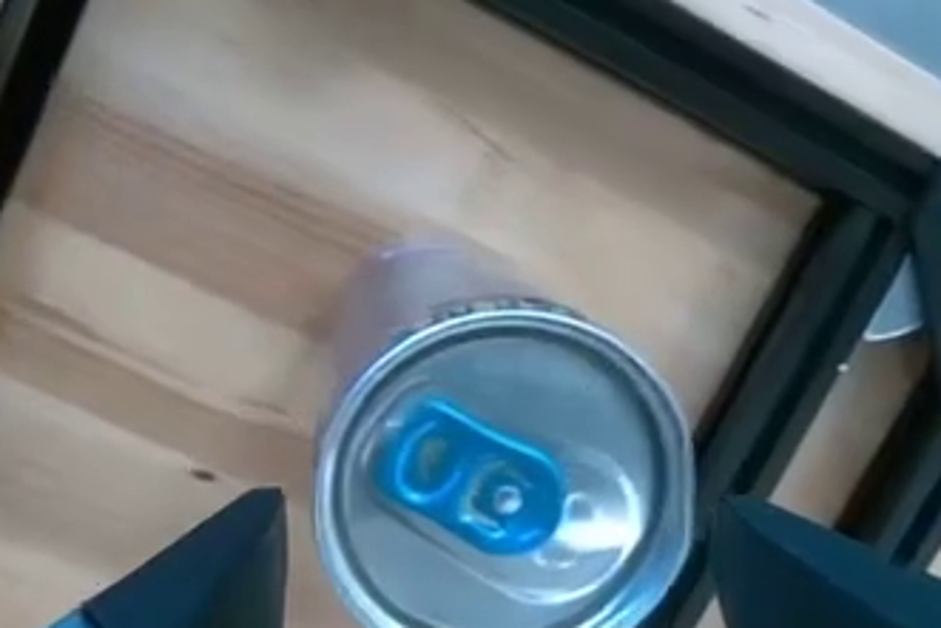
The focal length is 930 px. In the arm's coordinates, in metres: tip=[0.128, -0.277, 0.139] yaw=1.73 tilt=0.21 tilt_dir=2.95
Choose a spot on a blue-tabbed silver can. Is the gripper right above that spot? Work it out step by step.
Blue-tabbed silver can: at (504, 490)
Spot straight below the gripper: (506, 493)
Error right in the image ≈ 0.000 m
Error up in the image ≈ 0.000 m
Image right, in the arm's axes = (cos(yaw), sin(yaw)) = (cos(1.73), sin(1.73)) = (-0.159, 0.987)
Image up, in the arm's axes = (-sin(yaw), cos(yaw)) = (-0.987, -0.159)
Move = error right · image right + error up · image up = 0.000 · (-0.159, 0.987) + 0.000 · (-0.987, -0.159) = (0.000, 0.000) m
Target = tip + move = (0.128, -0.277) + (0.000, 0.000) = (0.128, -0.277) m
Length of the move = √(0.000² + 0.000²) = 0.000 m
Lined up (within 0.02 m)? 0.000 < 0.02, so yes
